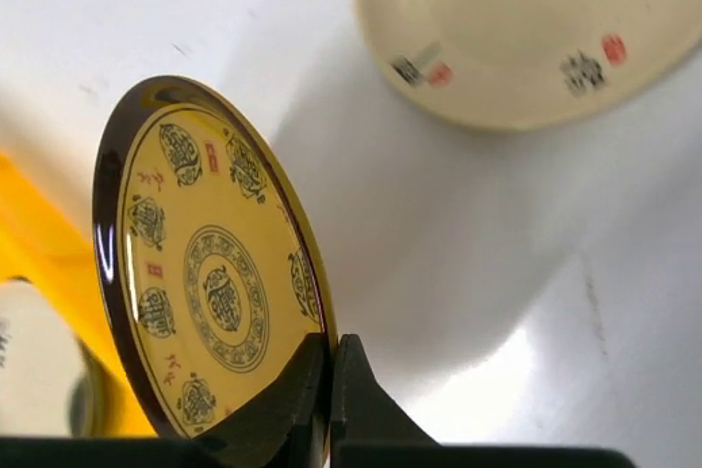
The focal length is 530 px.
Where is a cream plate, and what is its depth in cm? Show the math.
Pixel: (499, 45)
Opposite edges: (368, 45), (694, 45)
Span in the image = 694 - 368 = 326 px
Actual span: about 12.5 cm
Depth = focal length * actual span / span in the image = 530 * 12.5 / 326 = 20.3 cm
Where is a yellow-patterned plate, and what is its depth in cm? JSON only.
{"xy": [211, 275], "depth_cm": 17.2}
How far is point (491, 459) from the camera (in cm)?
3.4
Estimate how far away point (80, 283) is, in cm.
30.4
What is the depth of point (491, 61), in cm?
22.1
